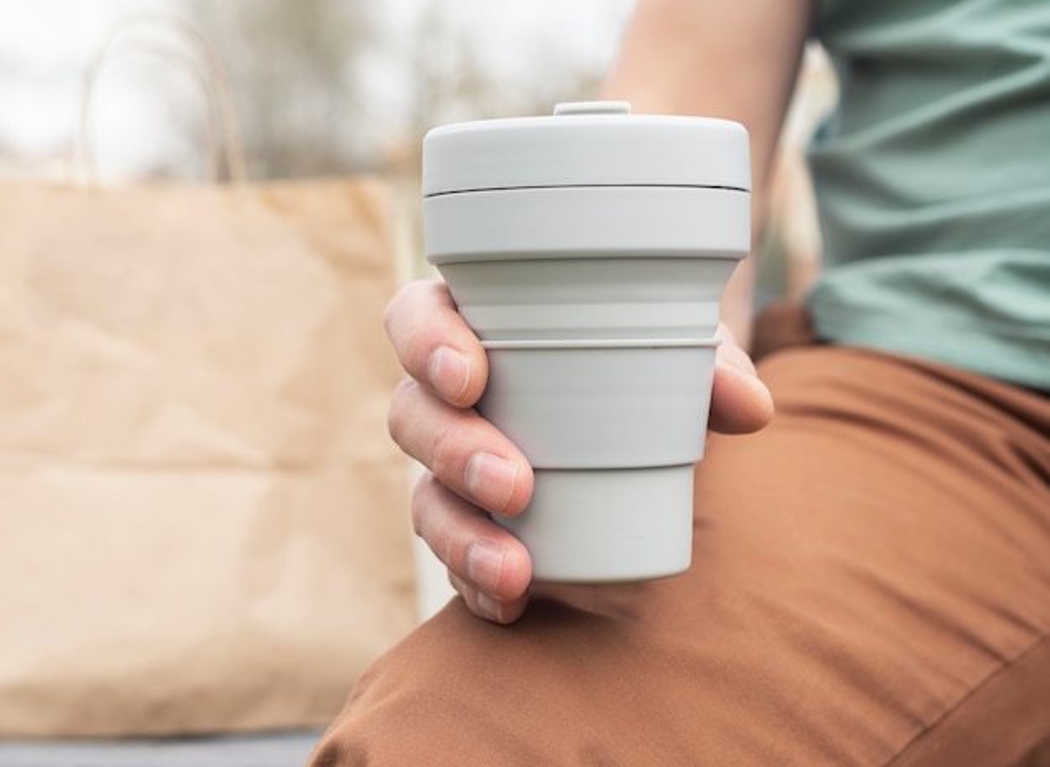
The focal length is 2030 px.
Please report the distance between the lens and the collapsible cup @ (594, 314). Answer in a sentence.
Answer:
The collapsible cup @ (594, 314) is at a depth of 59.4 cm.
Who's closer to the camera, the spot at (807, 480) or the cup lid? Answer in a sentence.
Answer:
Of the two, the spot at (807, 480) and the cup lid, the one nearest the camera is the cup lid.
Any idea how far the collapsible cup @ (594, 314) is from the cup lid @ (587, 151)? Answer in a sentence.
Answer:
Between the collapsible cup @ (594, 314) and the cup lid @ (587, 151), the distance is 4.8 cm.
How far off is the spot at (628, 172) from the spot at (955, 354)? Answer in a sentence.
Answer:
The real-world distance between the spot at (955, 354) and the spot at (628, 172) is approximately 27.7 cm.
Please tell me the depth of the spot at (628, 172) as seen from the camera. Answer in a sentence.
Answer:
The depth of the spot at (628, 172) is 58.0 cm.
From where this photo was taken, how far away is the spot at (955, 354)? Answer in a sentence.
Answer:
The camera sees the spot at (955, 354) at a depth of 81.2 cm.
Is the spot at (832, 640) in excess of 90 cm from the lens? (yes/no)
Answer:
no
